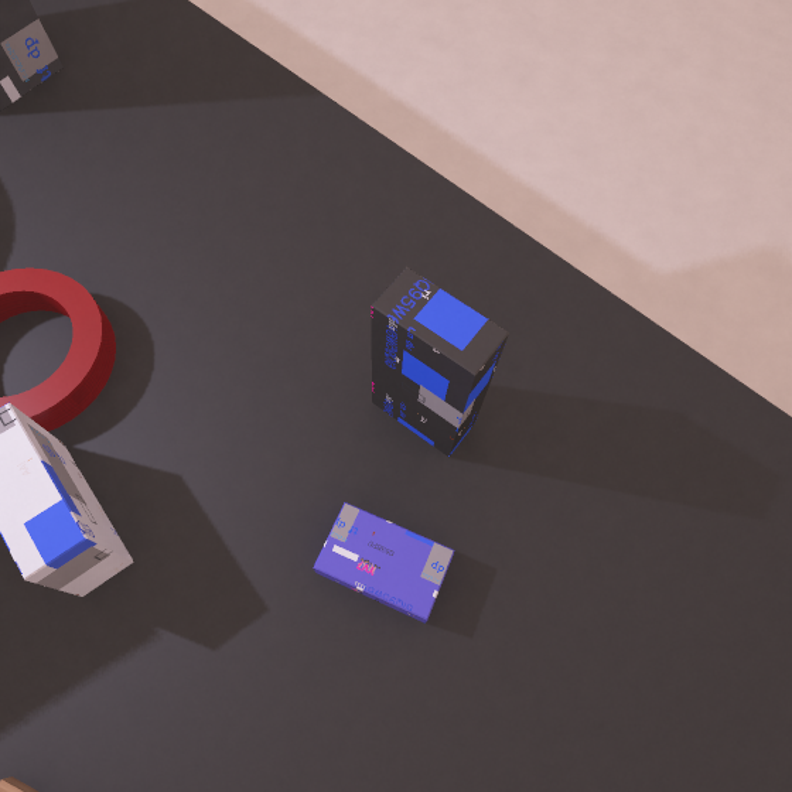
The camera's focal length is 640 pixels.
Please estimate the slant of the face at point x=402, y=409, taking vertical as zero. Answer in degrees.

0°

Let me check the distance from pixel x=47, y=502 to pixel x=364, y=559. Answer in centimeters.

16.4 centimetres

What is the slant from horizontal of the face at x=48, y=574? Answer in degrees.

90°

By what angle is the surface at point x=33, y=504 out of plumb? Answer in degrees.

90°

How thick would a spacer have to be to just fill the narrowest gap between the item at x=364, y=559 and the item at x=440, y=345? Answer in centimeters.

5.6 centimetres

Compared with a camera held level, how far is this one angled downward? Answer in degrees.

66°

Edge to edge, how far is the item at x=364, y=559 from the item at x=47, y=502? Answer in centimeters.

10.6 centimetres

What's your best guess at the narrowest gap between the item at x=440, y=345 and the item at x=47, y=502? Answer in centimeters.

17.0 centimetres

